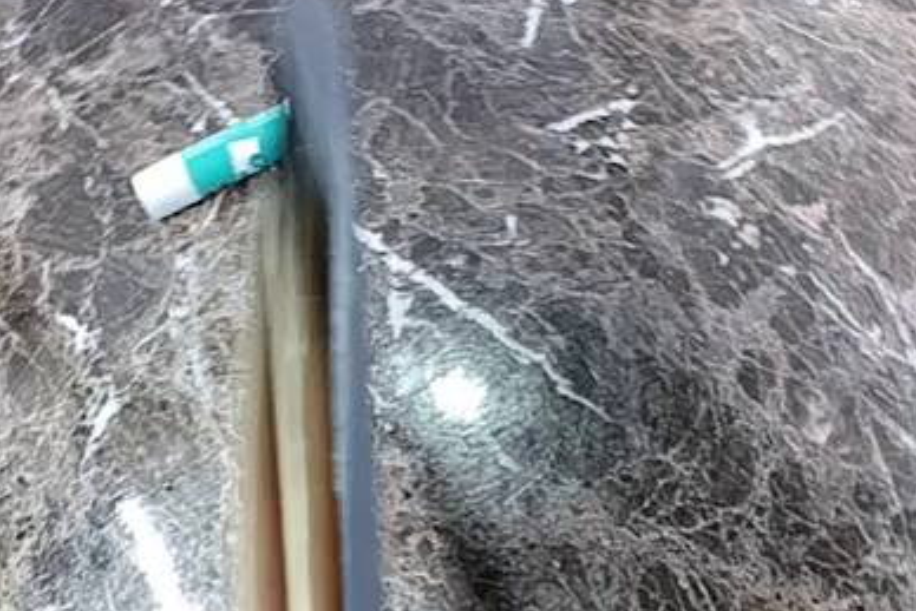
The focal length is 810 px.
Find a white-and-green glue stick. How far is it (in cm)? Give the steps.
Location: (168, 187)
Opposite edges: (140, 201), (285, 128)
Size in pixels = √((285 - 140)² + (201 - 128)²) = 162 px
Actual size ≈ 7.0 cm
Distance from the camera = focal length × actual size / size in pixels = 810 × 7.0 / 162 = 35.0 cm
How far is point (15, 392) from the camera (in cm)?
33.1
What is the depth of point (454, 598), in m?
0.249
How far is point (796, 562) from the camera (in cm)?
22.4
